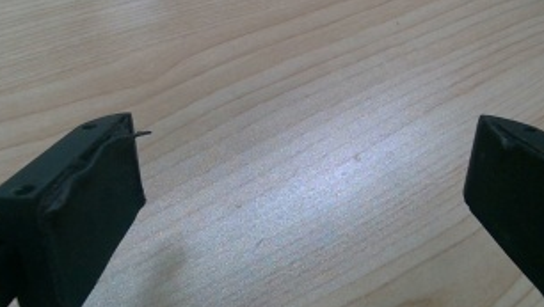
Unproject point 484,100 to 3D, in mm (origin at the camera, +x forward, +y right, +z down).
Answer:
(170, 96, -24)

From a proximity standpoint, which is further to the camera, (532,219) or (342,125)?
(342,125)

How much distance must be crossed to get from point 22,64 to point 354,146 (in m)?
0.139

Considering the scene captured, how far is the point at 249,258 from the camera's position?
0.127 metres

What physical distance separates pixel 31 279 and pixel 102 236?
0.054ft

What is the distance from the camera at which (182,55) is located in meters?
0.167

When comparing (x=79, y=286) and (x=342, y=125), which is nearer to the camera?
(x=79, y=286)

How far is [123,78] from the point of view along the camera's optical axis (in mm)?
158

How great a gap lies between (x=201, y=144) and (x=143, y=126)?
0.024 meters

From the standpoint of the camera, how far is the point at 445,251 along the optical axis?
13.4 centimetres

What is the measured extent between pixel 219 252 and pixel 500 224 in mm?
81

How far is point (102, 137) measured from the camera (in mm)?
84

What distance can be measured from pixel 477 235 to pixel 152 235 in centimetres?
11.4

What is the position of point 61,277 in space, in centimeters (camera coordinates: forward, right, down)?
(6.9, -3.7, 2.2)

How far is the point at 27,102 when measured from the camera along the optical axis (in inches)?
5.87

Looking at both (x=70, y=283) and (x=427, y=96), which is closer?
(x=70, y=283)

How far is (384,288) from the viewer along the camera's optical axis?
126 mm

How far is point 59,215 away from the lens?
0.221 ft

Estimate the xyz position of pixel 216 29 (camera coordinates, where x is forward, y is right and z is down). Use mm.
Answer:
(177, -26, -58)

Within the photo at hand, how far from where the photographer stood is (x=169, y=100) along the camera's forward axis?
0.155 m

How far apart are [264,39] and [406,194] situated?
3.64 inches
